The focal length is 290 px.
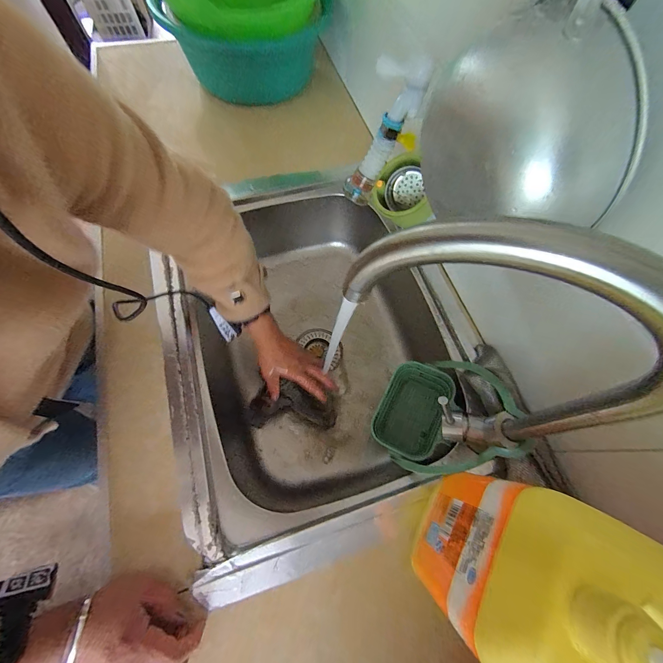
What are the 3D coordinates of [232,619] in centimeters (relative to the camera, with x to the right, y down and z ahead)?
(-11.2, 32.6, 33.0)

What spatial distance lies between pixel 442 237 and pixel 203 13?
66.5 cm

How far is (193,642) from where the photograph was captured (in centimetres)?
30.0

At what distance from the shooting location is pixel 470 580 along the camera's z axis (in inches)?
8.82

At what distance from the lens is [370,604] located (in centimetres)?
34.5

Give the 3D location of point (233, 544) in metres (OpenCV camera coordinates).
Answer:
(-0.124, 0.270, 0.369)

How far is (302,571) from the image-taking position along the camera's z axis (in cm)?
34.9

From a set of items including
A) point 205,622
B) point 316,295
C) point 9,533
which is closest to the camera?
point 205,622

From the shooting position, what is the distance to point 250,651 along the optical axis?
32.0cm

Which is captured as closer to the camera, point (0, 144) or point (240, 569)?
point (0, 144)

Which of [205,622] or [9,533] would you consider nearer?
[205,622]

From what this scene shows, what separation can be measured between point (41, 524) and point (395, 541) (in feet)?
4.154

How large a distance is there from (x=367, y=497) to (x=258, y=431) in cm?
26.1

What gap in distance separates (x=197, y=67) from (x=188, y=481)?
810mm

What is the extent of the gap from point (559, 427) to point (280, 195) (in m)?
0.584

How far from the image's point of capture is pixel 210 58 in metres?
0.577

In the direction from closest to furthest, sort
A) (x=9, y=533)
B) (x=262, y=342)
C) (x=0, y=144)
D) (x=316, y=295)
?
1. (x=0, y=144)
2. (x=262, y=342)
3. (x=316, y=295)
4. (x=9, y=533)

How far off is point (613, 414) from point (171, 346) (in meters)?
0.509

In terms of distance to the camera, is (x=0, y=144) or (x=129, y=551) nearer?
(x=0, y=144)

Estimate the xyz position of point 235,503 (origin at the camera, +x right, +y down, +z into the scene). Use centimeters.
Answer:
(-12.8, 23.0, 38.8)

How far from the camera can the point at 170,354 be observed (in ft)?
1.451

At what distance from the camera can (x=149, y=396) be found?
41.1 cm

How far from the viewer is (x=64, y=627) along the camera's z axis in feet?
0.943
